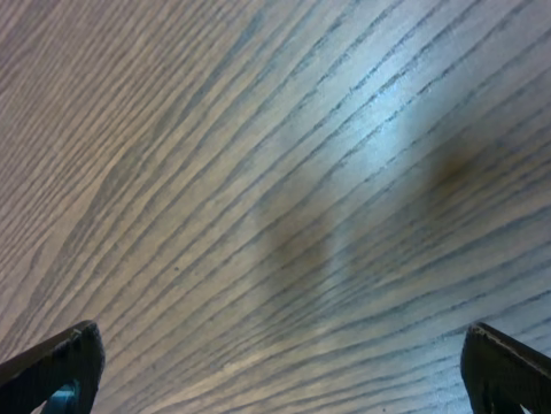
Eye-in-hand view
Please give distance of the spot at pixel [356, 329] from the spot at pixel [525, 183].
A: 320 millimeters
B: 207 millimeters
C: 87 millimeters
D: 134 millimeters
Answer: C
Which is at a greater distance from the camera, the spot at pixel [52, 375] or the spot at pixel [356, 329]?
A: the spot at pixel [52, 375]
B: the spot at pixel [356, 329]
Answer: B
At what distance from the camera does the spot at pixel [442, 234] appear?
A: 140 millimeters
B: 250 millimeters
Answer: A
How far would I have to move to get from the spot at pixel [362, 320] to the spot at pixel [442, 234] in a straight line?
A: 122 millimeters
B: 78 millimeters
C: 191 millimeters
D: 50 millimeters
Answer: D
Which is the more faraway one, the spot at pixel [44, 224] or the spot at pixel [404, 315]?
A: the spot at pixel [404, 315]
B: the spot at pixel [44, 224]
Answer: B
